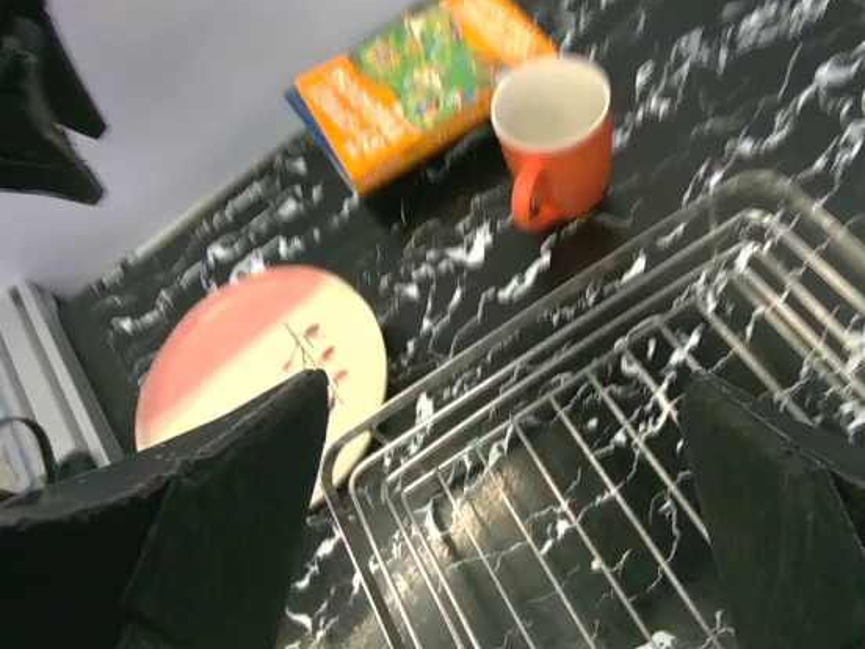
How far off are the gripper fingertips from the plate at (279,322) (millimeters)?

Around 397 mm, I'd say.

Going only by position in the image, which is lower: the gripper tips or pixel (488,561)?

Pixel (488,561) is lower in the image.

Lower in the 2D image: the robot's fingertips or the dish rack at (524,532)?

The dish rack at (524,532) is lower in the 2D image.

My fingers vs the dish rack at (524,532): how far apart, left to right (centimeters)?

About 1.3 cm to the right.

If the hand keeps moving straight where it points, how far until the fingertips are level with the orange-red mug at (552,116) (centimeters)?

About 31.3 cm along the axis.

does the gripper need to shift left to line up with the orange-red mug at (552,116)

Nope

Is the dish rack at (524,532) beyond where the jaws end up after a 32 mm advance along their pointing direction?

Yep

